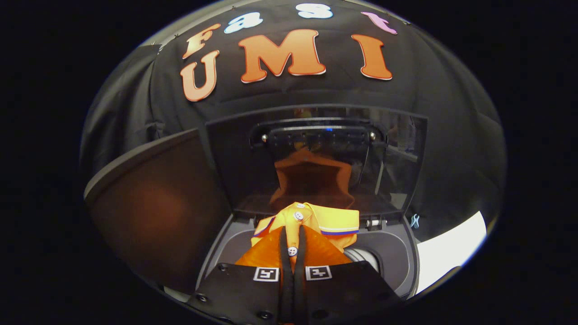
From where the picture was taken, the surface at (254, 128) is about 23.1 cm away.
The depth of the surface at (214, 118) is 65.0 cm.
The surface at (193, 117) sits 66.7 cm from the camera.
